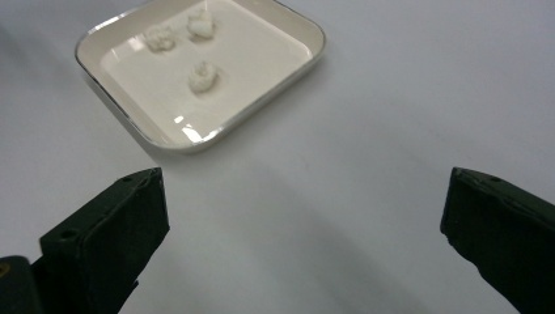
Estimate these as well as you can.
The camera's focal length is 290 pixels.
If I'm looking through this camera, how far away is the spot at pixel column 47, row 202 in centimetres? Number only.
16.7

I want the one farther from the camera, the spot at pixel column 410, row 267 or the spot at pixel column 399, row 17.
spot at pixel column 399, row 17

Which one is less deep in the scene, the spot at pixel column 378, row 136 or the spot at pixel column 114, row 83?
spot at pixel column 378, row 136

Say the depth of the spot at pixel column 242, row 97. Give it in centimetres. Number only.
20.2

